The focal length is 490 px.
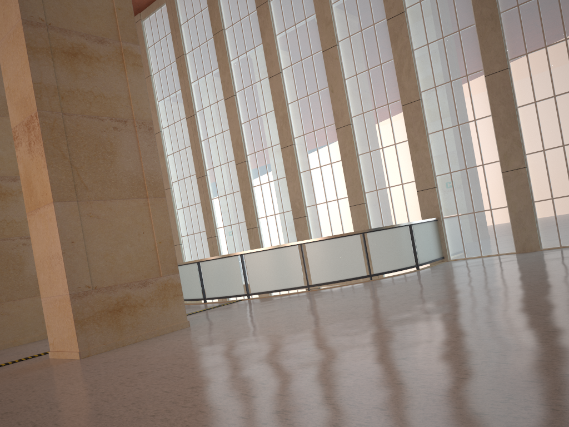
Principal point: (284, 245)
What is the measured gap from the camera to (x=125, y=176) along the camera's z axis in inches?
487

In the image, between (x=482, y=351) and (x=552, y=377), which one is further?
(x=482, y=351)

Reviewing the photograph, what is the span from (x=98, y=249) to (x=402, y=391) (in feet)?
28.6

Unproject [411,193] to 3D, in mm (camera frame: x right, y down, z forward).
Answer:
(5191, -2147, 20105)

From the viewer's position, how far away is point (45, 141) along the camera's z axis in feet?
35.9

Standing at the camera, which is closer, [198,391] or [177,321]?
[198,391]

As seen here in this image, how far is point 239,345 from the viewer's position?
9.13 metres

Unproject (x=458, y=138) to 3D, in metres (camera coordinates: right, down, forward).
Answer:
(6.58, -4.05, 18.63)

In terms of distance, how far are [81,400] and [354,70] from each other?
1814 centimetres

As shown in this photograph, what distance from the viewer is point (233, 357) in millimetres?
8172

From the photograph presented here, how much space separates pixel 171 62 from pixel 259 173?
374 inches

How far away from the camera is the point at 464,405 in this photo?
434 centimetres

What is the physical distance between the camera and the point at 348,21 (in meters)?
21.1

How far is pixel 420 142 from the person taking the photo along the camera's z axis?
63.8 ft

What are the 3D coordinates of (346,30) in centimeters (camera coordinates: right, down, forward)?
(267, -926, 2121)

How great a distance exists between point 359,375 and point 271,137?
20.0 metres

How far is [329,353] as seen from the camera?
723cm

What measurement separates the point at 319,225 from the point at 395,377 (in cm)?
1789

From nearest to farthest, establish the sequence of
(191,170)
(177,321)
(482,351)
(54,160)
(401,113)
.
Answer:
(482,351), (54,160), (177,321), (401,113), (191,170)

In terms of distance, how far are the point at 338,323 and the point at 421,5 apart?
584 inches

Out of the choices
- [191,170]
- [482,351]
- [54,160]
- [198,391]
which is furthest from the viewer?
[191,170]

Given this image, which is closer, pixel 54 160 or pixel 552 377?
pixel 552 377

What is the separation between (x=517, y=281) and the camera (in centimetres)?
1107
